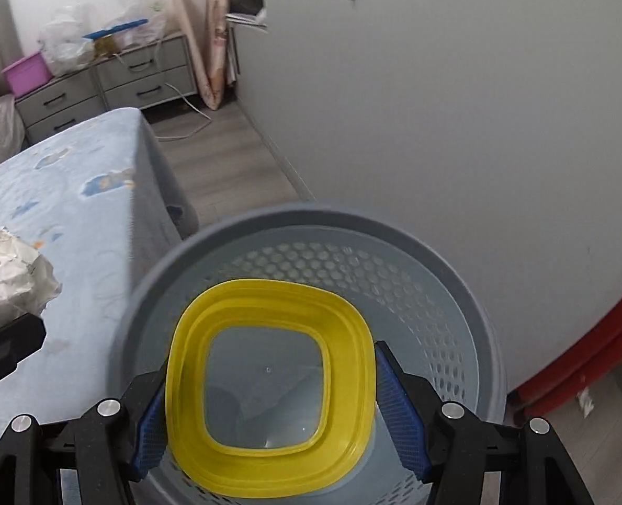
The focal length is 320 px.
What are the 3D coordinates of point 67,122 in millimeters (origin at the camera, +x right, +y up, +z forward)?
(-1198, 679, 1172)

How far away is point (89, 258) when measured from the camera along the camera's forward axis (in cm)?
25.8

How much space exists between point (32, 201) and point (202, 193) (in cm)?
74.3

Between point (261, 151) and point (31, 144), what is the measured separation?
1.24m

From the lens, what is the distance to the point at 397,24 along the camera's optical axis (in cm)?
34.9

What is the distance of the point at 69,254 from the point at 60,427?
0.907 feet

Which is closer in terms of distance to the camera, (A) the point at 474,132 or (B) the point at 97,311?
(B) the point at 97,311

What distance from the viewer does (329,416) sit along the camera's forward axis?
0.358ft

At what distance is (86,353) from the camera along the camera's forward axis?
0.632 ft

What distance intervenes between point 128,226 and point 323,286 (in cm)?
21.1

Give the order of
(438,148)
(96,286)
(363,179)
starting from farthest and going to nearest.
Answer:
(363,179)
(438,148)
(96,286)

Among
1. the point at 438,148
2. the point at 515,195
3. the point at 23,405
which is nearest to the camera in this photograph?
the point at 23,405

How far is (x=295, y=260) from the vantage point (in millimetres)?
304

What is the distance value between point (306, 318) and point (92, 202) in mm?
342

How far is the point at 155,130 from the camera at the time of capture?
4.605 ft

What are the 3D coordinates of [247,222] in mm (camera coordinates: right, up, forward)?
(-53, 25, 263)

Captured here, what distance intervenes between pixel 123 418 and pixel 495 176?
1.234ft

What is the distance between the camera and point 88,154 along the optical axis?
1.328ft

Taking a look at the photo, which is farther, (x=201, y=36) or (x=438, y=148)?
(x=201, y=36)

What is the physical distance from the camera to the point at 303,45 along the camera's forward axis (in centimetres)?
63.8

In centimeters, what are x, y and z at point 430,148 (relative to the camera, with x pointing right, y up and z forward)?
(16.4, 14.2, 40.1)

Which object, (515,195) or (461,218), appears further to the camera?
(461,218)

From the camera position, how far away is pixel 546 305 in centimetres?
27.8
